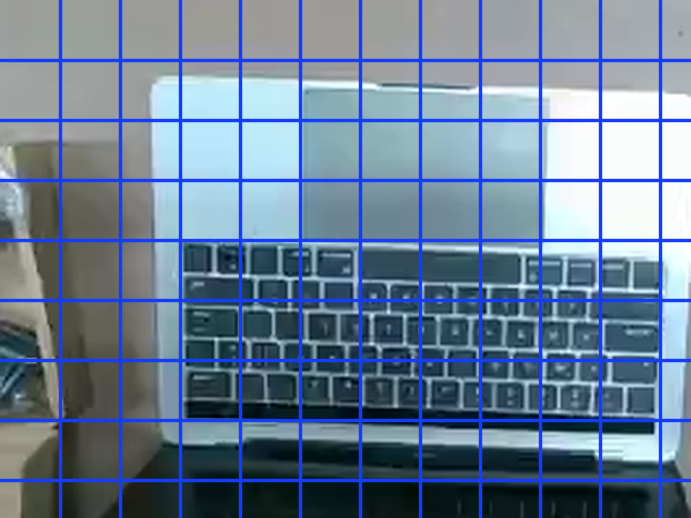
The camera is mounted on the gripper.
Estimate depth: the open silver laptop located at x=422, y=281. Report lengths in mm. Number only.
579
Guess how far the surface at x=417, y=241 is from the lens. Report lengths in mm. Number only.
576
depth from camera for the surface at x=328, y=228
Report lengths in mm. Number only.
585
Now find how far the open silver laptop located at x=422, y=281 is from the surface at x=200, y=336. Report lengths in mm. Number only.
134
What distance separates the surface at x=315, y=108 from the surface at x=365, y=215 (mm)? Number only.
65
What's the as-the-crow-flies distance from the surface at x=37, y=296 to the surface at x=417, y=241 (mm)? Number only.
207
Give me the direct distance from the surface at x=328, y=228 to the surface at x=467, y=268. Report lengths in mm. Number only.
81
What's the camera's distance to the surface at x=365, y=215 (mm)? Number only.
580
